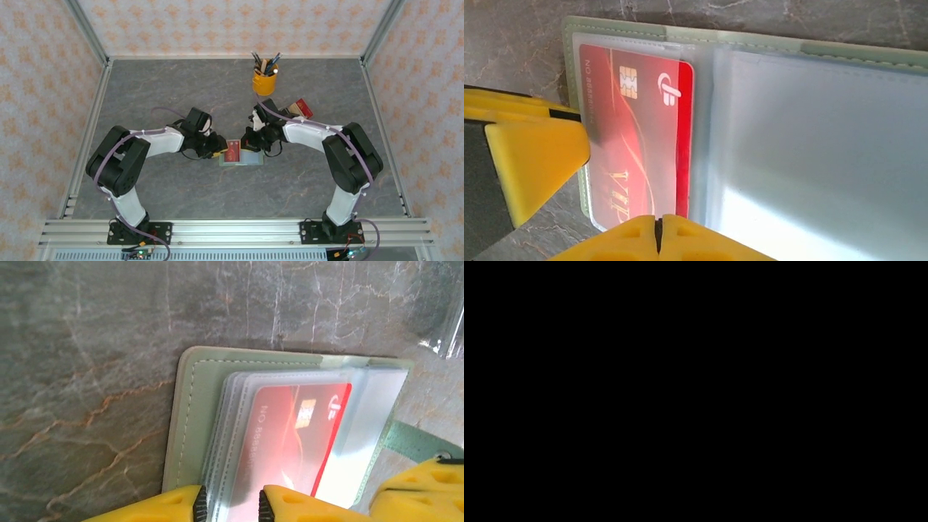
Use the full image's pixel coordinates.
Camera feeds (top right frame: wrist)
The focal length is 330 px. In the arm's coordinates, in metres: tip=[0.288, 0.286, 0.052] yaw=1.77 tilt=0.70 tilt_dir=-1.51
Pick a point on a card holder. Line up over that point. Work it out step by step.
Card holder: at (810, 46)
Spot straight below the gripper: (709, 191)
Gap right in the picture ≈ 0.022 m
Gap up in the picture ≈ 0.051 m
Picture right, in the arm's axes = (cos(yaw), sin(yaw)) = (cos(1.77), sin(1.77)) = (-0.198, 0.980)
Picture up, in the arm's axes = (-sin(yaw), cos(yaw)) = (-0.980, -0.198)
Move = gap right × picture right + gap up × picture up = 0.022 × (-0.198, 0.980) + 0.051 × (-0.980, -0.198) = (-0.054, 0.011) m
Goal = tip + move = (0.288, 0.286) + (-0.054, 0.011) = (0.234, 0.297) m
Distance to move = √((-0.054)² + 0.011²) = 0.055 m
Lined up before moving (within 0.02 m)? 0.055 ≥ 0.02, so no
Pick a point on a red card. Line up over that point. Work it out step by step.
Red card: at (633, 136)
Spot straight below the gripper: (709, 191)
Gap right in the picture ≈ -0.031 m
Gap up in the picture ≈ 0.012 m
Picture right, in the arm's axes = (cos(yaw), sin(yaw)) = (cos(1.77), sin(1.77)) = (-0.198, 0.980)
Picture up, in the arm's axes = (-sin(yaw), cos(yaw)) = (-0.980, -0.198)
Move = gap right × picture right + gap up × picture up = -0.031 × (-0.198, 0.980) + 0.012 × (-0.980, -0.198) = (-0.006, -0.033) m
Goal = tip + move = (0.288, 0.286) + (-0.006, -0.033) = (0.282, 0.253) m
Distance to move = √((-0.006)² + (-0.033)²) = 0.034 m
Lined up before moving (within 0.02 m)? 0.034 ≥ 0.02, so no
